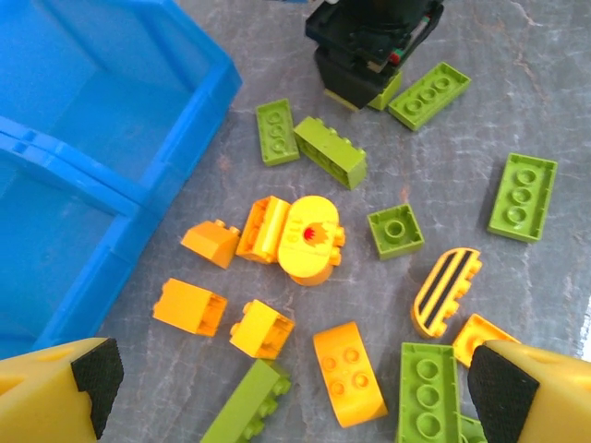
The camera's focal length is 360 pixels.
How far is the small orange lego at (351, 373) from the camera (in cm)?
23.5
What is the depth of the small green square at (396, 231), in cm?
26.2
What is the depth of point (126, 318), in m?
0.309
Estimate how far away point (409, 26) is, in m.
0.231
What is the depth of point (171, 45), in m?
0.322
